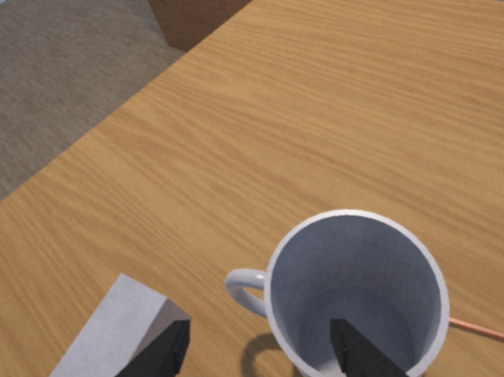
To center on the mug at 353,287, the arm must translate right.
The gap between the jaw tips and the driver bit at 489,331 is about 169 millimeters.
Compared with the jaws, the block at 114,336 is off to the left.
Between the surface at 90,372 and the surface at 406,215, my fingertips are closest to the surface at 90,372.
